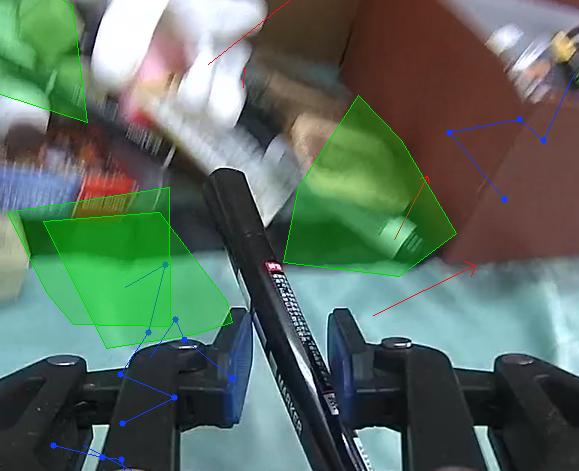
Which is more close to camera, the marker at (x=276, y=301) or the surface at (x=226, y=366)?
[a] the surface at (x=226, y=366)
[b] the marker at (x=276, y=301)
[a] the surface at (x=226, y=366)
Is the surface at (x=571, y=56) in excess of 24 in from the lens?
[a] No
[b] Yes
[a] No
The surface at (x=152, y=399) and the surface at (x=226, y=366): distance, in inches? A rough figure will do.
1 in
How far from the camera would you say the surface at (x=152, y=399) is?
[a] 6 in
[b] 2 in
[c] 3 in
[c] 3 in
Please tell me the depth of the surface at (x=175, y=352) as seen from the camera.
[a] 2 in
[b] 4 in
[b] 4 in
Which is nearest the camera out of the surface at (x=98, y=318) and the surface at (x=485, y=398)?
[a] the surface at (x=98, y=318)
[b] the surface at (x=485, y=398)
[b] the surface at (x=485, y=398)
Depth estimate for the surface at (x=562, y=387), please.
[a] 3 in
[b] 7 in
[a] 3 in
